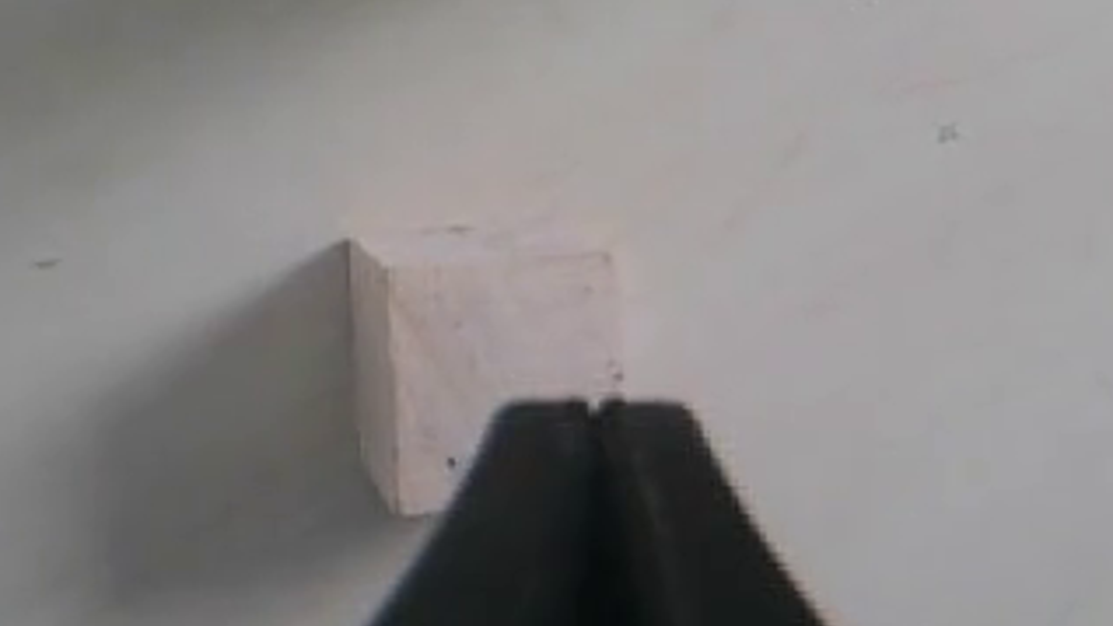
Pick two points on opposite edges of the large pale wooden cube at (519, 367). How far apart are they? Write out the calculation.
True span ≈ 4.4 cm
Opposite edges: (359, 376), (621, 362)
Span in pixels = √((621 − 359)² + (376 − 362)²) = 262 px
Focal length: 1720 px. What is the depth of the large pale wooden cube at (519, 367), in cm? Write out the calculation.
Depth = focal length × true span ÷ span in pixels = 1720 × 4.4 ÷ 262 = 28.9 cm
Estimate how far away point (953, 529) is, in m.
0.342
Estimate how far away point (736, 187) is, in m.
0.325
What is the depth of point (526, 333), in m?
0.275
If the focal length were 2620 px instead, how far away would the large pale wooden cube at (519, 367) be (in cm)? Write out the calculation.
Depth = focal length × true span ÷ span in pixels = 2620 × 4.4 ÷ 262 = 44.0 cm
